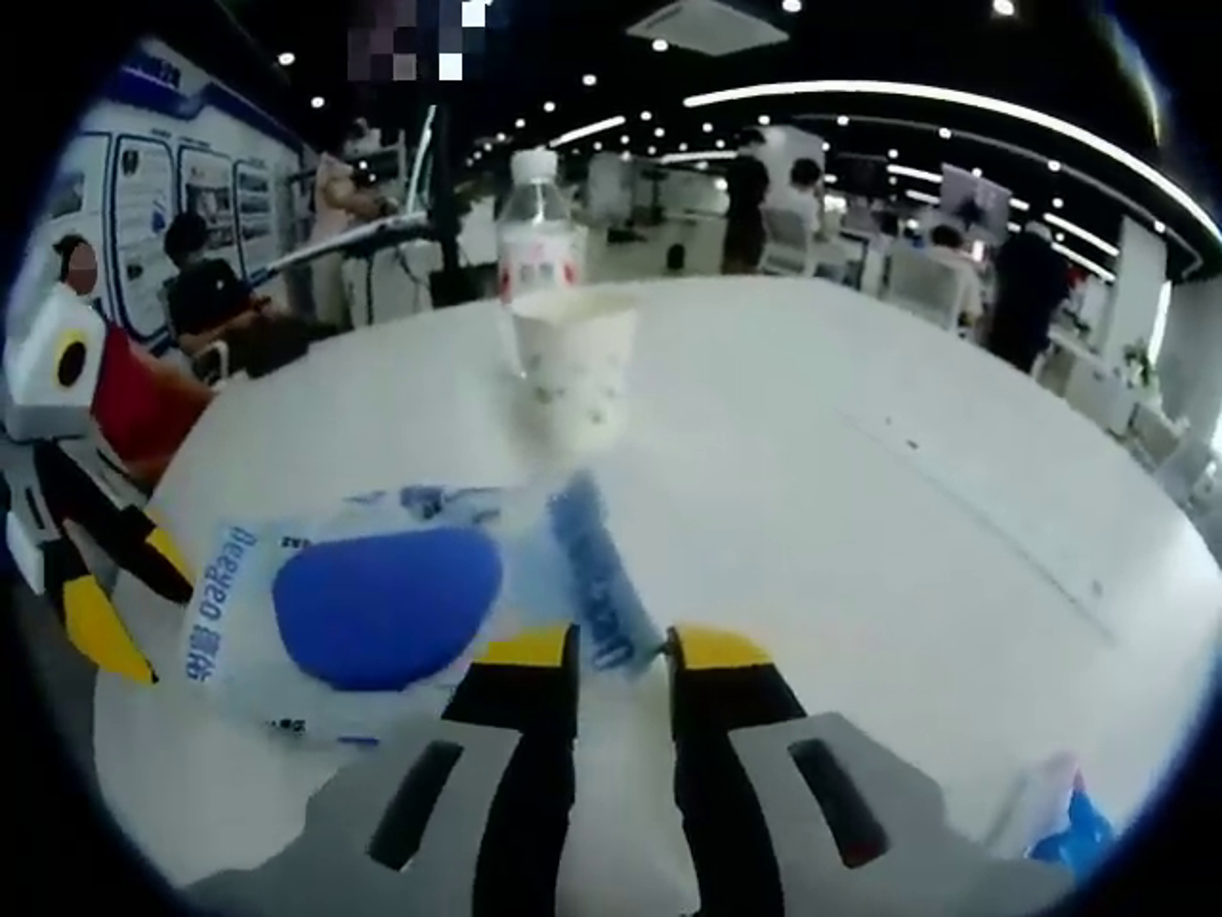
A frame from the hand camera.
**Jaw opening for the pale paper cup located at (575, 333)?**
Roughly 5.7 cm.

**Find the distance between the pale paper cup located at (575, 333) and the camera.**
Roughly 19.2 cm.

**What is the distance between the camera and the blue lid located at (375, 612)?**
Roughly 12.5 cm.

